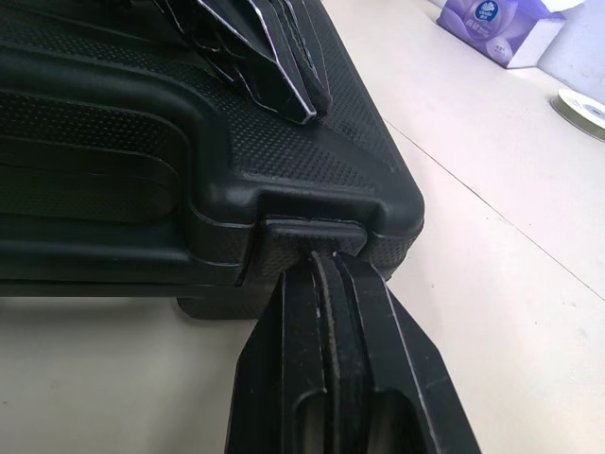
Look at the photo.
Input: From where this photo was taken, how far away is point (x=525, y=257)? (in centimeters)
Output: 20.1 centimeters
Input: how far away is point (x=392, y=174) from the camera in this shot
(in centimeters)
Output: 10.6 centimeters
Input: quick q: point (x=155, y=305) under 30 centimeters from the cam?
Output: yes
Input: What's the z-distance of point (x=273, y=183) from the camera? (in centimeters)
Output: 8.5 centimeters
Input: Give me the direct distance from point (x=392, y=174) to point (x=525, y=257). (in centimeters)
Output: 14.0 centimeters
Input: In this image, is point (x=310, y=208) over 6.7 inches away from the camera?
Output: no
